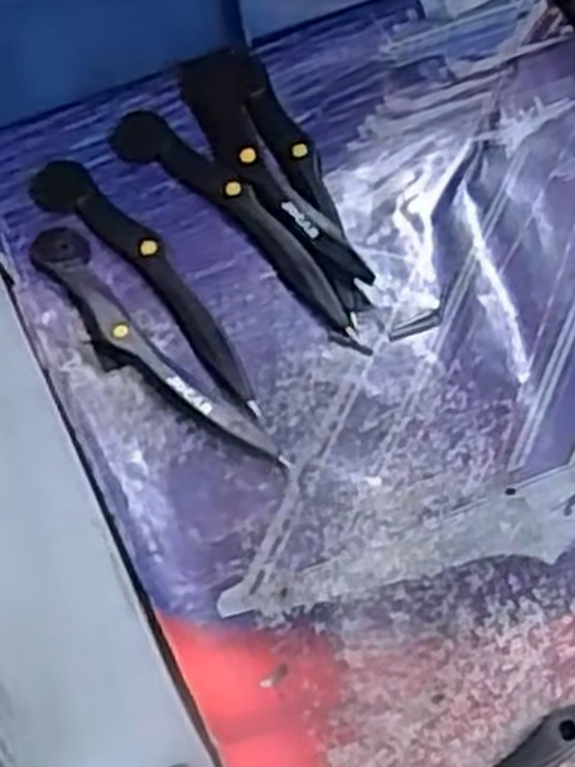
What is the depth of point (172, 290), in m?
0.349
